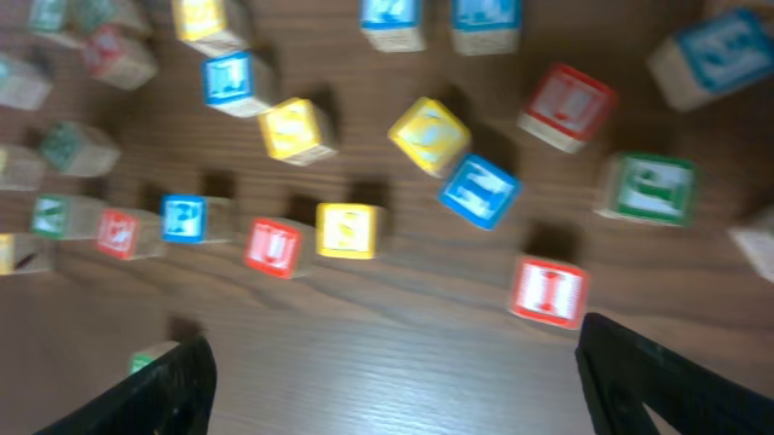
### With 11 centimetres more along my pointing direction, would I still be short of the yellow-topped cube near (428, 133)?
yes

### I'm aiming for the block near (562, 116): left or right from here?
right

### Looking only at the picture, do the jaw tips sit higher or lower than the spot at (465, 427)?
higher

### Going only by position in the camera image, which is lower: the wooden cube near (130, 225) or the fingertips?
the fingertips

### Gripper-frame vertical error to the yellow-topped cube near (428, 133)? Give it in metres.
up 0.024 metres

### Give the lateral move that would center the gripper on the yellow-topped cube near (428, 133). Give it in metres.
right 0.024 metres

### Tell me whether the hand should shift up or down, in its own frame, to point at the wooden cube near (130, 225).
down

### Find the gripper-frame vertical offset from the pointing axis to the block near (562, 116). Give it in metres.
up 0.036 metres

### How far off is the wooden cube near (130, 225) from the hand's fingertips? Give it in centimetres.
roughly 24.2 centimetres

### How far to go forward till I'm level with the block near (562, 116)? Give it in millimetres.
roughly 125 millimetres

